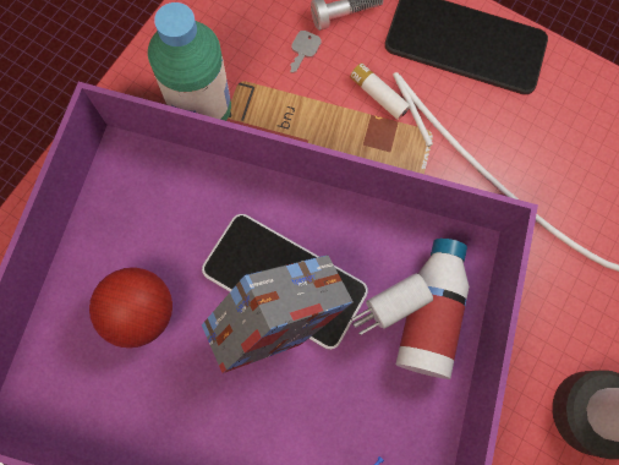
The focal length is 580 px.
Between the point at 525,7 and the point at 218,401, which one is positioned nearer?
the point at 218,401

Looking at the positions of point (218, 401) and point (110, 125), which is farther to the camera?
point (110, 125)

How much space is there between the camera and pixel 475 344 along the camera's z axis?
1.710 ft

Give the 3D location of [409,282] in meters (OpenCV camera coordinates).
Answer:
(0.080, 0.040, 0.466)

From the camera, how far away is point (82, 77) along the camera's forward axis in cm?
155.8

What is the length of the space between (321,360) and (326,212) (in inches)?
5.37

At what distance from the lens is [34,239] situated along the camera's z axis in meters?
0.48

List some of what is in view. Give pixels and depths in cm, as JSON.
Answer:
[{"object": "bolt", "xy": [343, 7], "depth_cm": 58.5}, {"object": "plug", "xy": [395, 302], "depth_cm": 46.0}, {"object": "box", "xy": [274, 311], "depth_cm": 40.1}]

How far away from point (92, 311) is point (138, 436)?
116 millimetres

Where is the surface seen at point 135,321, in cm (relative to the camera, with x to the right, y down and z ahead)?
(-13.7, 7.0, 45.5)

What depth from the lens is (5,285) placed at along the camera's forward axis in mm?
457

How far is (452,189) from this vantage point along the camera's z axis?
485mm

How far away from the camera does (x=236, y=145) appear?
1.710 ft

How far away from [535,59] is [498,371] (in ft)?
1.07

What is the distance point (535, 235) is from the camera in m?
0.55

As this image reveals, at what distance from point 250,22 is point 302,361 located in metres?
0.35

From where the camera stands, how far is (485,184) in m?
0.56
